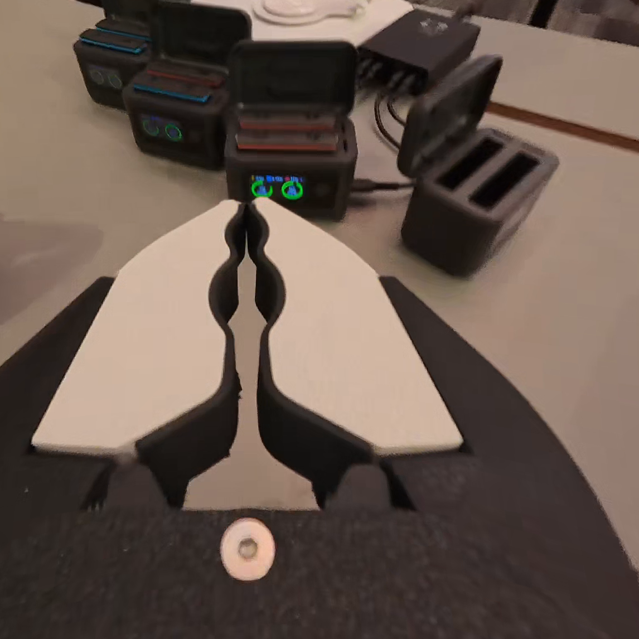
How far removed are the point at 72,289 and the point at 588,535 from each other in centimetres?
24.6

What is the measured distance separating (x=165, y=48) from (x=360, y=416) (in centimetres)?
31.9

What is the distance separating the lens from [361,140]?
0.329 m

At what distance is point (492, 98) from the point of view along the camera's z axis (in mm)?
369

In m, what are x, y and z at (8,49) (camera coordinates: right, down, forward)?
(-0.312, -0.269, 0.368)

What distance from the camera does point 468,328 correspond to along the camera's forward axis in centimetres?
25.1

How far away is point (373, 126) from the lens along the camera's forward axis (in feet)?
1.114

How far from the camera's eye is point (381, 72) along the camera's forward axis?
0.360 metres

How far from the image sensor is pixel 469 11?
1.416 feet

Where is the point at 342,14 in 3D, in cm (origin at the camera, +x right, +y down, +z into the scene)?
(2.6, -31.9, 42.6)

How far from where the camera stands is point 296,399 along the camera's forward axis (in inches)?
2.91

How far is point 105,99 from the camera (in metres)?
0.323

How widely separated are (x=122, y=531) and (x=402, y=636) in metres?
0.031

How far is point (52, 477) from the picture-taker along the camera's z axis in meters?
0.060

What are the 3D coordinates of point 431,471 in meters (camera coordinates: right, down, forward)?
(0.014, 0.019, 0.069)

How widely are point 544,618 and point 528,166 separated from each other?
251 mm

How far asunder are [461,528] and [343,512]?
0.015m
